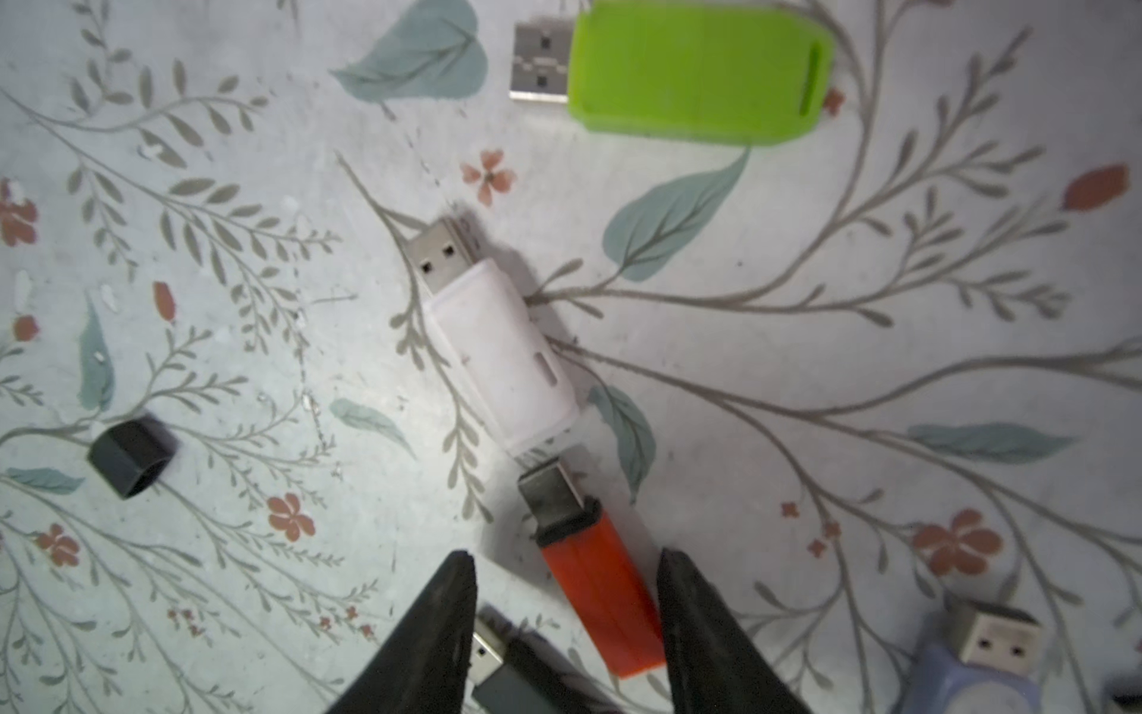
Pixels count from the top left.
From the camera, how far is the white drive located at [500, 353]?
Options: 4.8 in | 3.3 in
3.3 in
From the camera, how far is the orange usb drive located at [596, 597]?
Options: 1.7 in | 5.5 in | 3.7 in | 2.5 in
3.7 in
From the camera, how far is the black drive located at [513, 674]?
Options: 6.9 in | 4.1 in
4.1 in
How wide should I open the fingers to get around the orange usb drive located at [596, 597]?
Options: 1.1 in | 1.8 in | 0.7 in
0.7 in
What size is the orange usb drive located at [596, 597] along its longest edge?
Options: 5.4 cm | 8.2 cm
5.4 cm
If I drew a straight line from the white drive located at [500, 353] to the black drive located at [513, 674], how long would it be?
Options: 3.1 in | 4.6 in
3.1 in
